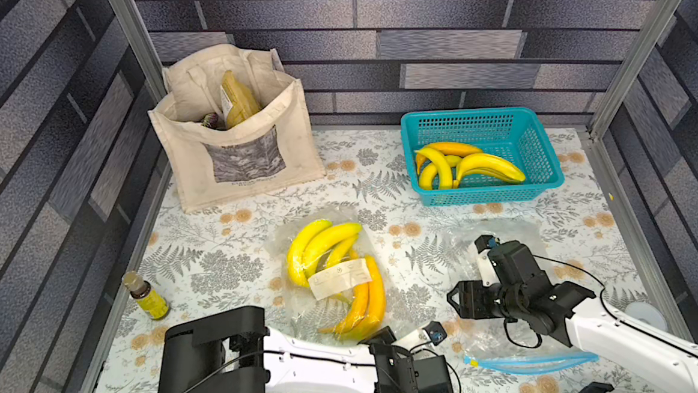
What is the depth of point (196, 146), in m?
0.895
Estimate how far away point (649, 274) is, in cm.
98.9
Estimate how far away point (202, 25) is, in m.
1.028
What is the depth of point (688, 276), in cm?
91.9
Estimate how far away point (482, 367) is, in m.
0.819
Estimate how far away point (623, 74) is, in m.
1.104
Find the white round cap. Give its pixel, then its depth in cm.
(644, 312), 84.3 cm
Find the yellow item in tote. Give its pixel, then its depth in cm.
(244, 103), 95.7 cm
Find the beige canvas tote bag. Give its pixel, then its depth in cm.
(277, 148), 98.8 cm
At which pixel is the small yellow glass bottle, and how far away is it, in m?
(152, 301), 0.840 m
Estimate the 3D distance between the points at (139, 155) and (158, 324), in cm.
40.9
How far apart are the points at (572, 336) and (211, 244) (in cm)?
76.2
